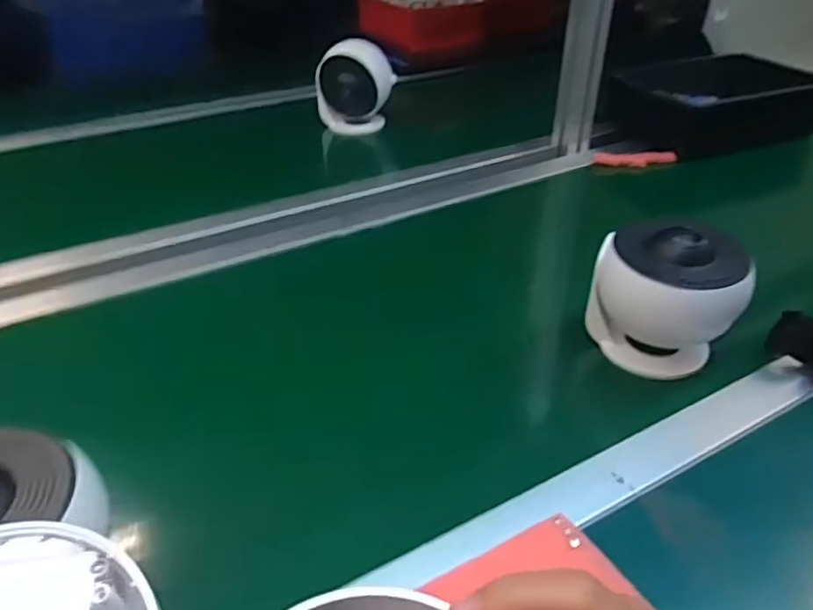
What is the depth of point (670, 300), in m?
0.488
